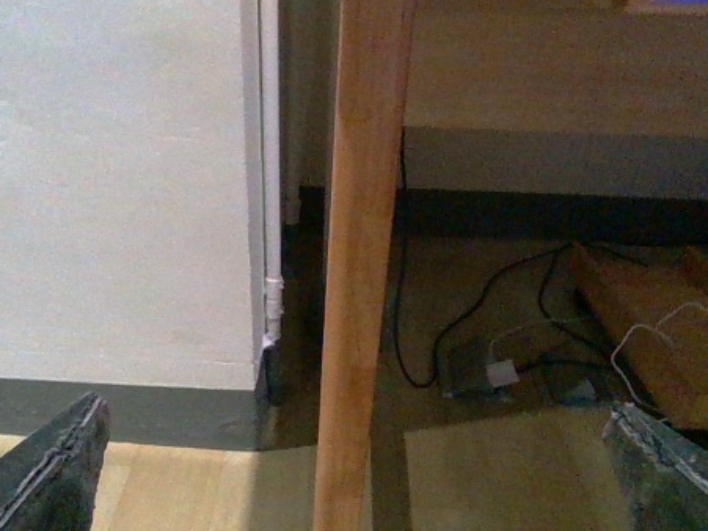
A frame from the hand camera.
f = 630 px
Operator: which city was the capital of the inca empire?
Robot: cusco was the capital of the inca empire.
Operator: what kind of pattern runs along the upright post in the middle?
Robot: a natural wood grain
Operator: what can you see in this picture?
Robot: a wooden post, a wall, a thin vertical pipe, cables, a charger-like block and the floor
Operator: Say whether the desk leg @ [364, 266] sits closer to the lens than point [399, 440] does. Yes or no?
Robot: yes
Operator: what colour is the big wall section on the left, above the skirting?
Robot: it's white.
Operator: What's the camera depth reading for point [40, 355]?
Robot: 795 mm
